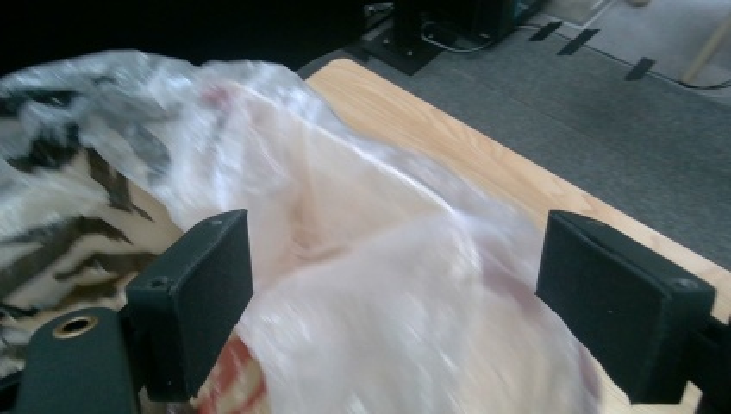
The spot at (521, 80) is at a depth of 147.1 cm.
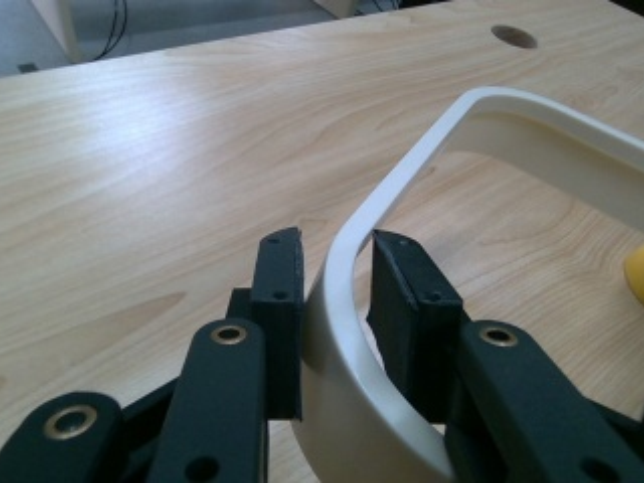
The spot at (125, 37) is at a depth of 156.7 cm.
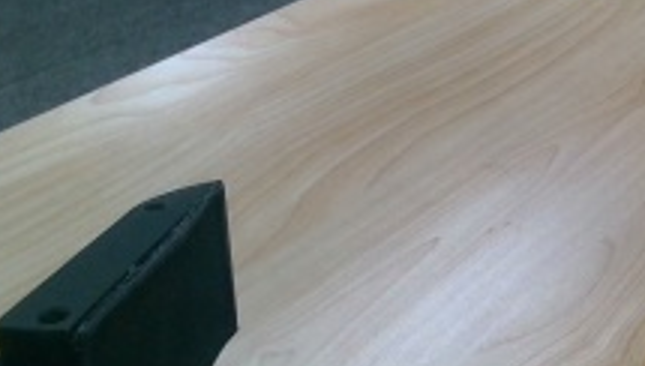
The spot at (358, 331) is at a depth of 30.9 cm.
